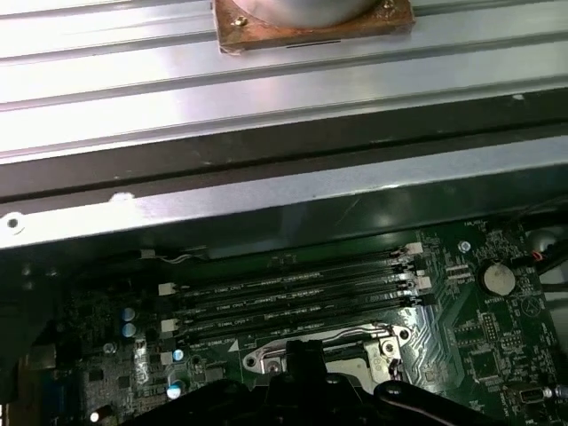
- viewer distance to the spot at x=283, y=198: 0.077 meters
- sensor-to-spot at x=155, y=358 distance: 0.209 meters
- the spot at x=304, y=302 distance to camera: 0.217 meters
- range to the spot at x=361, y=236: 0.224 meters
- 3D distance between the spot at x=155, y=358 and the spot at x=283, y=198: 0.176 meters
